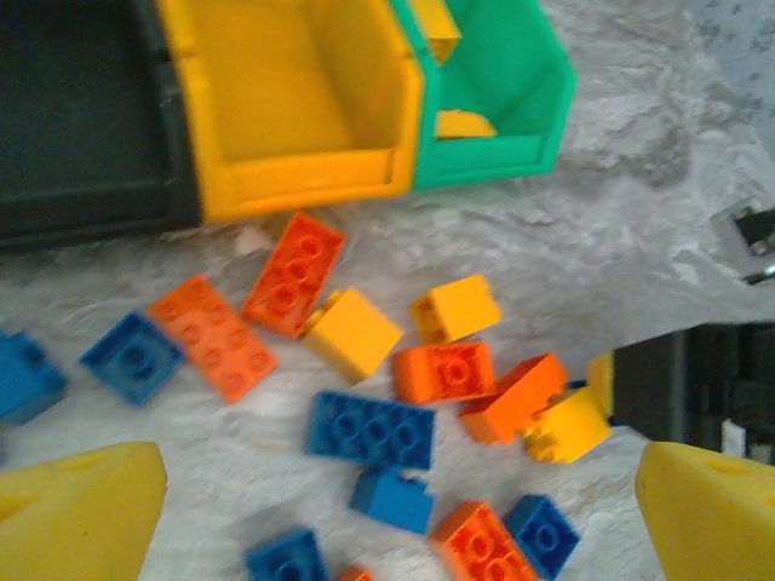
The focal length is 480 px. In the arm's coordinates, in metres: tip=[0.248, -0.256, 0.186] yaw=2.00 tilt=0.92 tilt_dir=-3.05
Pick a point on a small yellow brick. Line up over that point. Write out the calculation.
Small yellow brick: pixel (351, 335)
Where the gripper would land: (269, 483)
Error right in the picture ≈ 0.030 m
Error up in the picture ≈ 0.070 m
Picture right, in the arm's axes = (cos(yaw), sin(yaw)) = (cos(2.00), sin(2.00)) = (-0.416, 0.909)
Picture up, in the arm's axes = (-sin(yaw), cos(yaw)) = (-0.909, -0.416)
Move = error right × picture right + error up × picture up = 0.030 × (-0.416, 0.909) + 0.070 × (-0.909, -0.416) = (-0.076, -0.002) m
Target = tip + move = (0.248, -0.256) + (-0.076, -0.002) = (0.172, -0.258) m
Length of the move = √((-0.076)² + (-0.002)²) = 0.076 m
Already lined up (within 0.02 m)? 0.076 ≥ 0.02, so no
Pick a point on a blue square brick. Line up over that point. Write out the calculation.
Blue square brick: pixel (136, 357)
Where the gripper would land: (269, 483)
Error right in the picture ≈ -0.068 m
Error up in the picture ≈ 0.052 m
Picture right, in the arm's axes = (cos(yaw), sin(yaw)) = (cos(2.00), sin(2.00)) = (-0.416, 0.909)
Picture up, in the arm's axes = (-sin(yaw), cos(yaw)) = (-0.909, -0.416)
Move = error right × picture right + error up × picture up = -0.068 × (-0.416, 0.909) + 0.052 × (-0.909, -0.416) = (-0.019, -0.083) m
Target = tip + move = (0.248, -0.256) + (-0.019, -0.083) = (0.229, -0.339) m
Length of the move = √((-0.019)² + (-0.083)²) = 0.085 m
Already lined up (within 0.02 m)? 0.085 ≥ 0.02, so no
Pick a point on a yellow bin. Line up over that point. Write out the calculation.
Yellow bin: pixel (303, 90)
Where the gripper would land: (269, 483)
Error right in the picture ≈ -0.004 m
Error up in the picture ≈ 0.244 m
Picture right, in the arm's axes = (cos(yaw), sin(yaw)) = (cos(2.00), sin(2.00)) = (-0.416, 0.909)
Picture up, in the arm's axes = (-sin(yaw), cos(yaw)) = (-0.909, -0.416)
Move = error right × picture right + error up × picture up = -0.004 × (-0.416, 0.909) + 0.244 × (-0.909, -0.416) = (-0.220, -0.105) m
Target = tip + move = (0.248, -0.256) + (-0.220, -0.105) = (0.028, -0.361) m
Length of the move = √((-0.220)² + (-0.105)²) = 0.244 m
Already lined up (within 0.02 m)? 0.244 ≥ 0.02, so no
